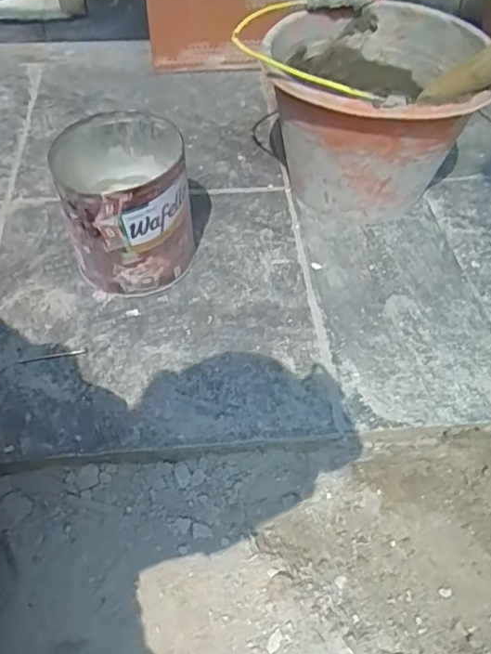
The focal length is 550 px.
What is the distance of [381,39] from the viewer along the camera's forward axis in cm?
79.2

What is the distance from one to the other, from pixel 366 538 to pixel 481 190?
534 mm

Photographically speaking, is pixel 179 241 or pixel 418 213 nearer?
pixel 179 241

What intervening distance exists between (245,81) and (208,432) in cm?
70.8

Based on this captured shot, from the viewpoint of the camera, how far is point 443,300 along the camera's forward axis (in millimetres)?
688

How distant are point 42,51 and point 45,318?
68.3 centimetres

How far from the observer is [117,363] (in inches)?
24.39

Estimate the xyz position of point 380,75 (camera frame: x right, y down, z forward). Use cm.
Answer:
(19.7, -36.7, 81.7)

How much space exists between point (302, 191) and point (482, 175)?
30.0cm

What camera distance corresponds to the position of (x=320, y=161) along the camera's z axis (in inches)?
27.56

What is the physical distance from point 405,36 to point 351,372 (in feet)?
1.64

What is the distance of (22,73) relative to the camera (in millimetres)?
1015

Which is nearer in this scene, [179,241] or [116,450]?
[116,450]

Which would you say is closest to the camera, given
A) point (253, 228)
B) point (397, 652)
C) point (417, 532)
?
point (397, 652)

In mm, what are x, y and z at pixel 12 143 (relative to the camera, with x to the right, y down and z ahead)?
(-368, -289, 877)

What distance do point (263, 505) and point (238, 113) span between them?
65.5cm

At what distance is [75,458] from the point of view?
557 mm

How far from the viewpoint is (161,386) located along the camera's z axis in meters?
0.60

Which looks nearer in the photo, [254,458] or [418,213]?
[254,458]

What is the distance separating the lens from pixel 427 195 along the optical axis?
805 mm

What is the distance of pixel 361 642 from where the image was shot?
1.705 ft

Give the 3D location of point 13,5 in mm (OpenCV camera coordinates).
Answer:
(-456, -631, 1093)

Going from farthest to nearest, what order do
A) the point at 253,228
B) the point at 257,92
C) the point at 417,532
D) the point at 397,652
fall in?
1. the point at 257,92
2. the point at 253,228
3. the point at 417,532
4. the point at 397,652
